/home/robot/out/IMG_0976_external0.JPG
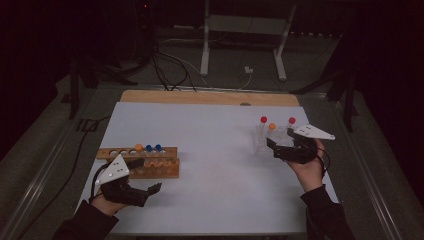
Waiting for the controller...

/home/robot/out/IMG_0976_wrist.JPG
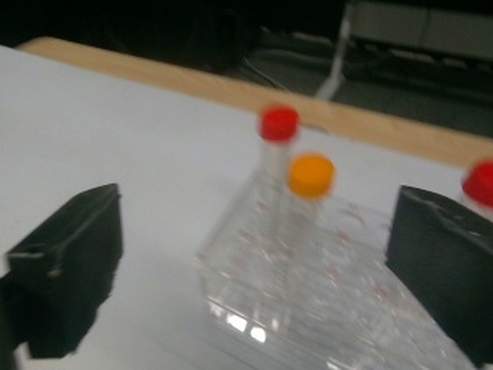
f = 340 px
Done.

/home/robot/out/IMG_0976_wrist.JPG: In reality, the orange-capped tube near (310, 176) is 1.7 centimeters wide.
